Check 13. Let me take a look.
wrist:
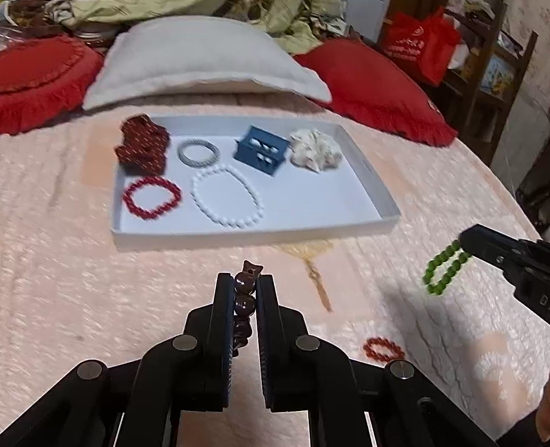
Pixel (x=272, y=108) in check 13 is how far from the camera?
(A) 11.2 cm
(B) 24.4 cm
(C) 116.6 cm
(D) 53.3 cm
D
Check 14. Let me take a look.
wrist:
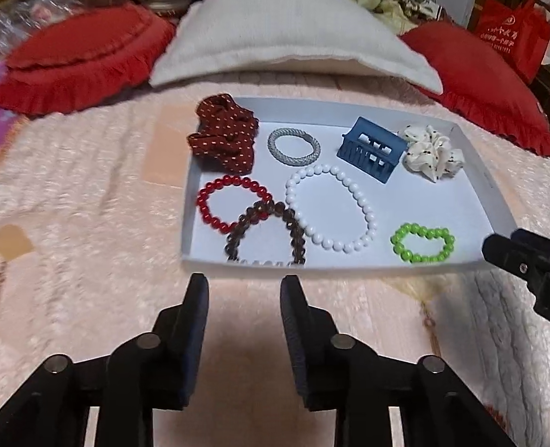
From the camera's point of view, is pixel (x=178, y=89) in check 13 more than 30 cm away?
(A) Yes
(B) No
A
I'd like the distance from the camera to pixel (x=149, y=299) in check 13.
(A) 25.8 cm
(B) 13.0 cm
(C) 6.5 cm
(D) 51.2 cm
A
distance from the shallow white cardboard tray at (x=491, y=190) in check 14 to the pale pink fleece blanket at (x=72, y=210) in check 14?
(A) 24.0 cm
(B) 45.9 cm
B
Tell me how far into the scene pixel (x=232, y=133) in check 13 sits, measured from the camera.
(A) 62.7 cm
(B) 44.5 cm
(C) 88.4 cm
B
